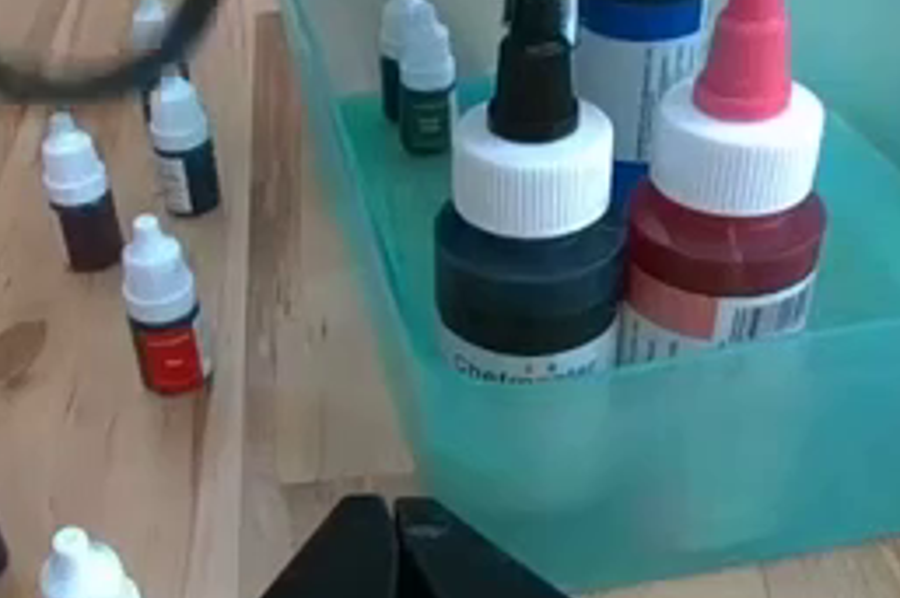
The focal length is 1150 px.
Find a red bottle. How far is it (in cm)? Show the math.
Position in the image: (730, 215)
Edge pixels: (649, 156), (813, 165)
Span in pixels = sqrt((813 - 649)^2 + (165 - 156)^2) = 164 px
True span: about 2.7 cm
Distance from the camera = focal length * true span / span in pixels = 1150 * 2.7 / 164 = 18.9 cm
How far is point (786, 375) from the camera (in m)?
0.193
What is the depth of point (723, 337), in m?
0.211
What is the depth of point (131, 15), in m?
0.502
